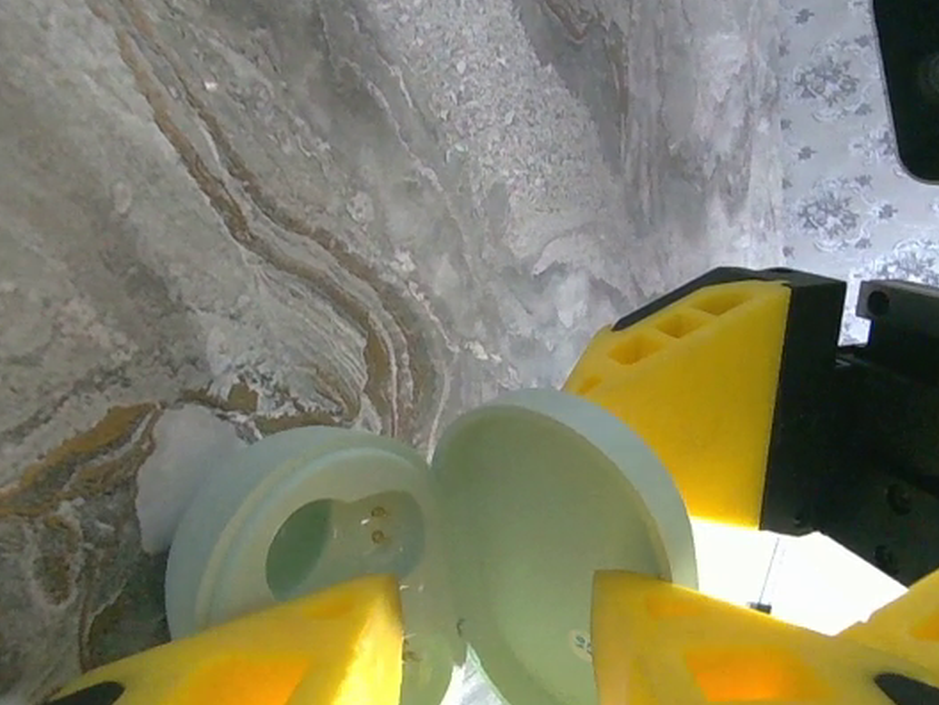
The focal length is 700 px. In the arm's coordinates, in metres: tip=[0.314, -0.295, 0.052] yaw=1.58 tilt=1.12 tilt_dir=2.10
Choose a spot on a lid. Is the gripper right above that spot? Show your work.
Lid: at (541, 495)
Spot straight below the gripper: (491, 609)
Gap right in the picture ≈ 0.008 m
Gap up in the picture ≈ 0.014 m
Picture right, in the arm's axes = (cos(yaw), sin(yaw)) = (cos(1.58), sin(1.58)) = (-0.009, 1.000)
Picture up, in the arm's axes = (-sin(yaw), cos(yaw)) = (-1.000, -0.009)
Move = gap right × picture right + gap up × picture up = 0.008 × (-0.009, 1.000) + 0.014 × (-1.000, -0.009) = (-0.014, 0.008) m
Goal = tip + move = (0.314, -0.295) + (-0.014, 0.008) = (0.300, -0.287) m
Length of the move = √((-0.014)² + 0.008²) = 0.016 m
Lined up (within 0.02 m)? 0.016 < 0.02, so yes
